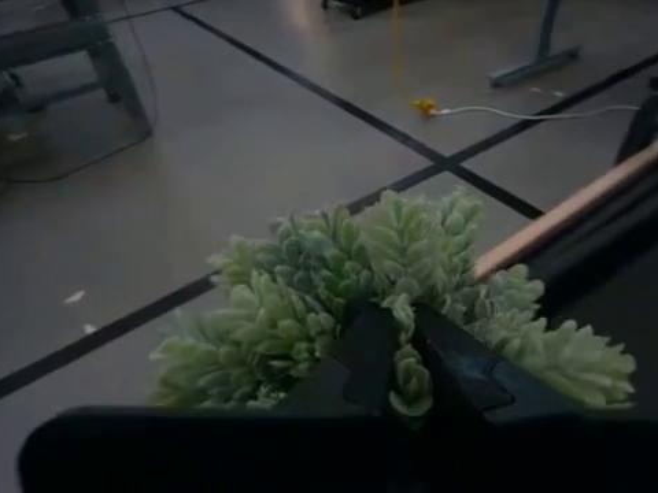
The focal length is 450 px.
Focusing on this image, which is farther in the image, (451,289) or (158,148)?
(158,148)

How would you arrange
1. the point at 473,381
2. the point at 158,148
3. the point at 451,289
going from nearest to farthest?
the point at 473,381 < the point at 451,289 < the point at 158,148

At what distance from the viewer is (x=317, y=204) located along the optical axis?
5.607 ft

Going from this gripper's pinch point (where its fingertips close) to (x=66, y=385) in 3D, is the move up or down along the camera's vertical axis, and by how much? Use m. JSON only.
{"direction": "down", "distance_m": 0.354}

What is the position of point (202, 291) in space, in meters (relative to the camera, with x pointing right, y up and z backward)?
(-0.396, -0.141, -1.437)

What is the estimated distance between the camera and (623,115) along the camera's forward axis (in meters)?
2.040

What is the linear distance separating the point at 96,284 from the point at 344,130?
1.224 m

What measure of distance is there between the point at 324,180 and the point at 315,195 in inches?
4.20

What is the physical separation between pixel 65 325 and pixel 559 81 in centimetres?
256.5

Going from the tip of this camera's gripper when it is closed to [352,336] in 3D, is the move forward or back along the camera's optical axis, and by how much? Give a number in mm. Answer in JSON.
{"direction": "back", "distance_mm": 24}

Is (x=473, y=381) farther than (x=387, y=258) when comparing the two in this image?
No

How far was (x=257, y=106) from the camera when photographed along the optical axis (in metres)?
2.360

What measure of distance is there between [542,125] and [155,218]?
69.68 inches

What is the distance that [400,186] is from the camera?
1775mm

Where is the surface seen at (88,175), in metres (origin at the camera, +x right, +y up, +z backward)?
(-1.027, 0.303, -1.995)

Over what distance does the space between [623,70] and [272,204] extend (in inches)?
86.21

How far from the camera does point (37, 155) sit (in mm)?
2166

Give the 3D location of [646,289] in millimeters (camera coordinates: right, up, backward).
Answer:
(197, -27, -257)

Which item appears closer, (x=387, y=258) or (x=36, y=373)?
(x=387, y=258)

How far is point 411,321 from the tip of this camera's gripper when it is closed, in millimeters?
14

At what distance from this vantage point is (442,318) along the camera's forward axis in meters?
0.093

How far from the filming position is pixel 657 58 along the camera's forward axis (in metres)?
2.500

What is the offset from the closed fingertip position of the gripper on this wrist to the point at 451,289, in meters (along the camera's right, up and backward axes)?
(0.014, 0.008, -0.012)

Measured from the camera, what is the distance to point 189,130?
7.255 ft

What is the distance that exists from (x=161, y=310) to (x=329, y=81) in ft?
5.690

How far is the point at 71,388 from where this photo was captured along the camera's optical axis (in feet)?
4.045

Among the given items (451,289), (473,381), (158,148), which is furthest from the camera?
(158,148)
